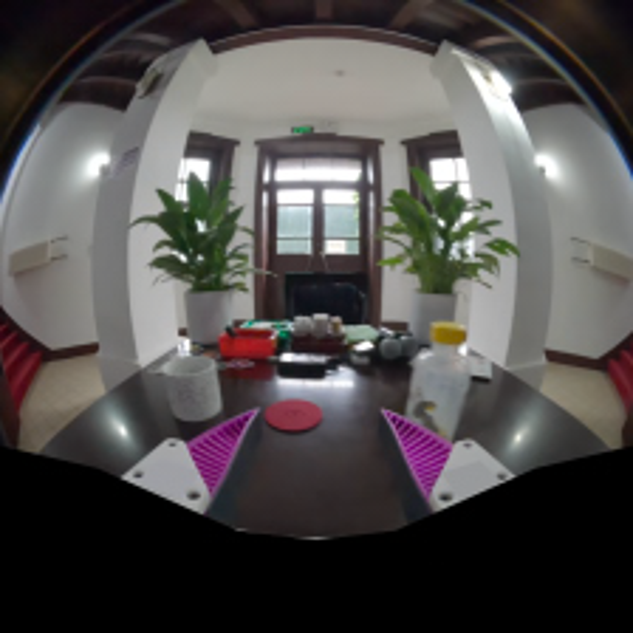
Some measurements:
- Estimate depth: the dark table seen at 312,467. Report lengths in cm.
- 24.6 cm
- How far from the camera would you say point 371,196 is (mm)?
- 3277 mm
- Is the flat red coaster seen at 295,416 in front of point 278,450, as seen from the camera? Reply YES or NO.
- NO
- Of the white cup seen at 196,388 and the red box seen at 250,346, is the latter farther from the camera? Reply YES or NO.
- YES
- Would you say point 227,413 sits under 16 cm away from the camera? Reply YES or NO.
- NO
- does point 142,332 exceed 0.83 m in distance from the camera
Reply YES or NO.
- YES
